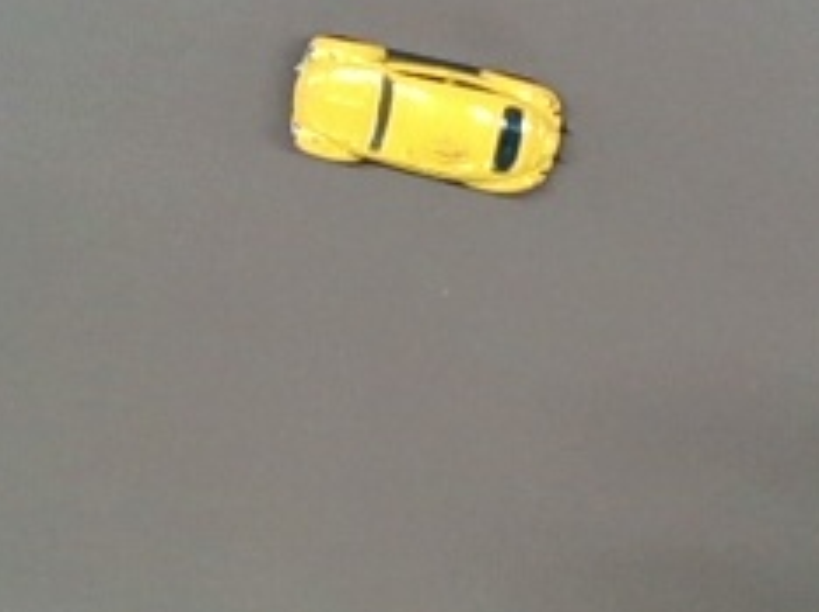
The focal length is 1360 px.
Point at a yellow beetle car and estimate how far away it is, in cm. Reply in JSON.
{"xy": [372, 103], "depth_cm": 52.2}
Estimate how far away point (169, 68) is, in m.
0.552
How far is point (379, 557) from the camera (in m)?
0.587
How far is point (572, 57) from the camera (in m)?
0.546
